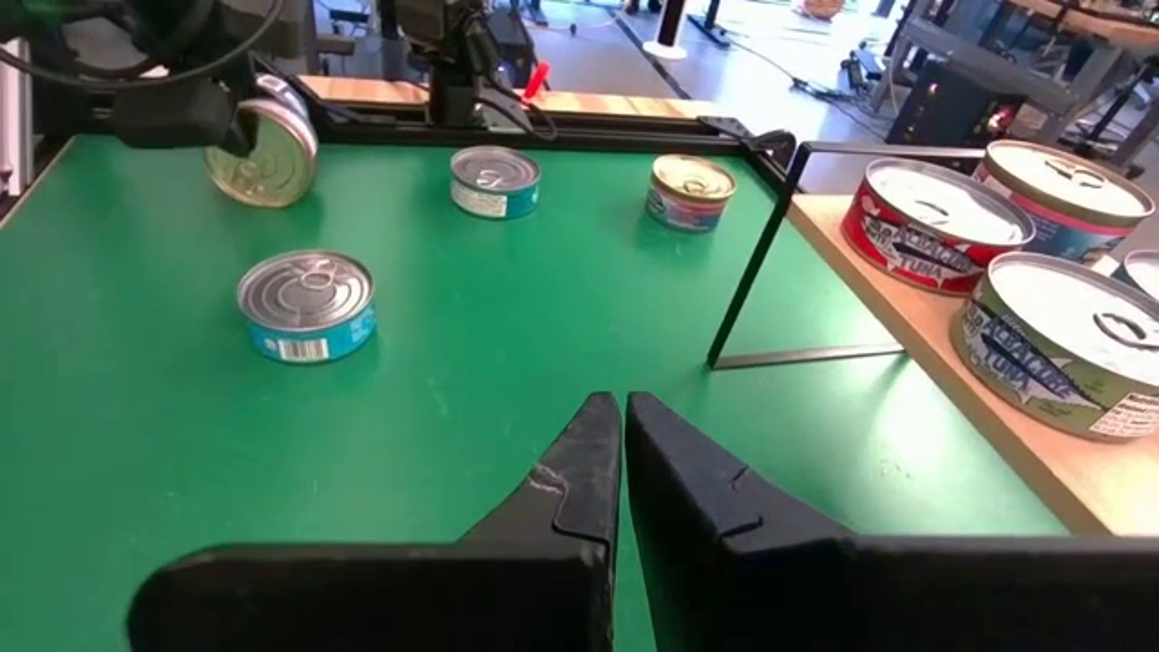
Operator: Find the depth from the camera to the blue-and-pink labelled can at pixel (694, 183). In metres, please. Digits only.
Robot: 0.578
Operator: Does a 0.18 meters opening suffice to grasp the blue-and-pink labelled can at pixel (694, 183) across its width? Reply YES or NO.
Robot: YES
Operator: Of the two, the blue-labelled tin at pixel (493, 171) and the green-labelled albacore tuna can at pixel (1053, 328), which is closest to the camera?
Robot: green-labelled albacore tuna can
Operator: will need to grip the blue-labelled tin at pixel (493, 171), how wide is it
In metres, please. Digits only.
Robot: 0.080
